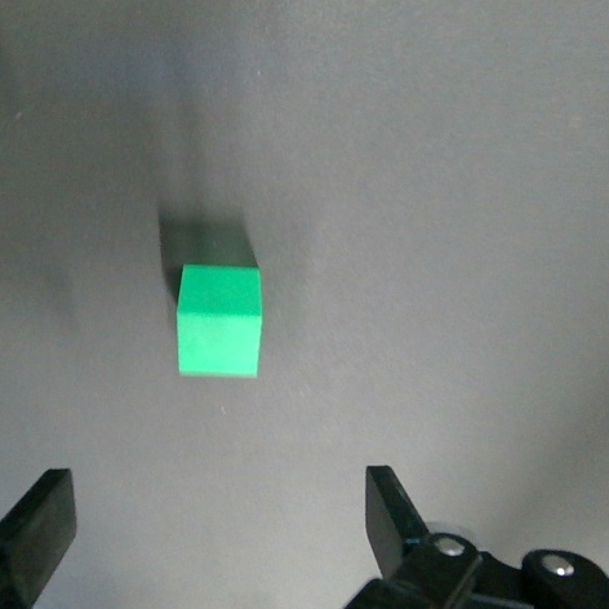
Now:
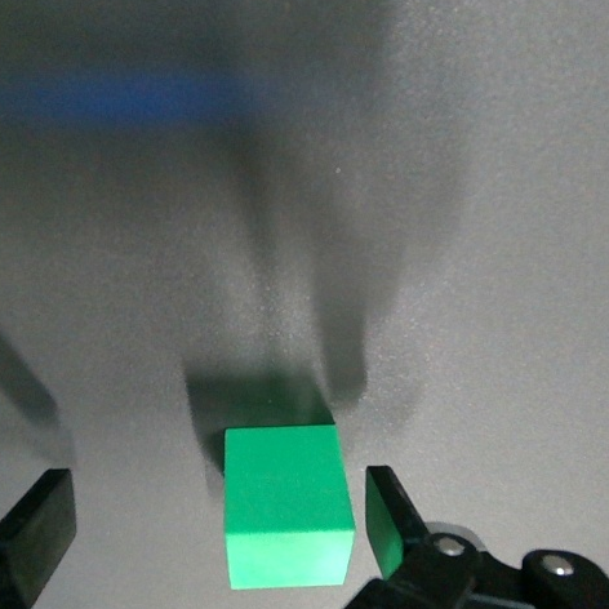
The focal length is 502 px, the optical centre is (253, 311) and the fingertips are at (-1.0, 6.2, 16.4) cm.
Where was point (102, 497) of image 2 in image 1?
[92, 318]
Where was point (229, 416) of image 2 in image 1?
[185, 252]
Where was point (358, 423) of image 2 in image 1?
[274, 269]
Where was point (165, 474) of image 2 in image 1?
[138, 301]
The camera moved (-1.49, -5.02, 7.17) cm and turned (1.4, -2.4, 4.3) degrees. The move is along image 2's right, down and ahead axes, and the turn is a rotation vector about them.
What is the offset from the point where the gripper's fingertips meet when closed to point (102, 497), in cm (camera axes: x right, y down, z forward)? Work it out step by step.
Same point in image 1: (92, 318)
Lens distortion: small
With the camera's turn undone = (92, 318) rotated by (-1.4, 2.4, -4.3) degrees = (116, 341)
Disparity in y = 341 − 497 = -156 px
Pixels from centre = 341 − 311 = 30 px
Depth = (focal length × move down − pixels from centre × move ahead) / disparity = (502 × (-5.02) − 30 × 7.17) / (-156) = (-2520.04 − 215.1) / (-156) = -2735.14 / (-156) = 17.5 cm
Right of the camera = (x − centre x) × depth / focal length = (102 − 253) × 17.5 / 502 = -5.3 cm
Down from the camera = (y − centre y) × depth / focal length = (497 − 311) × 17.5 / 502 = 6.5 cm
Offset = (right, down, depth) − fingertips = (-5.3, 6.5, 17.5) − (-1.0, 6.2, 16.4) = (-4.3, 0.3, 1.1) cm
Between the fingers? maybe
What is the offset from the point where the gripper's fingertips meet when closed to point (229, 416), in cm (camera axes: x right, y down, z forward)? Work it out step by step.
Same point in image 1: (185, 252)
Lens distortion: small
With the camera's turn undone = (185, 252) rotated by (-1.4, 2.4, -4.3) degrees = (203, 269)
Disparity in y = 269 − 416 = -147 px
Pixels from centre = 269 − 311 = -42 px
Depth = (focal length × move down − pixels from centre × move ahead) / disparity = (502 × (-5.02) − (-42) × 7.17) / (-147) = (-2520.04 − (-301.14)) / (-147) = -2218.9 / (-147) = 15.1 cm
Right of the camera = (x − centre x) × depth / focal length = (229 − 253) × 15.1 / 502 = -0.7 cm
Down from the camera = (y − centre y) × depth / focal length = (416 − 311) × 15.1 / 502 = 3.2 cm
Offset = (right, down, depth) − fingertips = (-0.7, 3.2, 15.1) − (-1.0, 6.2, 16.4) = (0.3, -3.0, -1.3) cm
Between the fingers? no
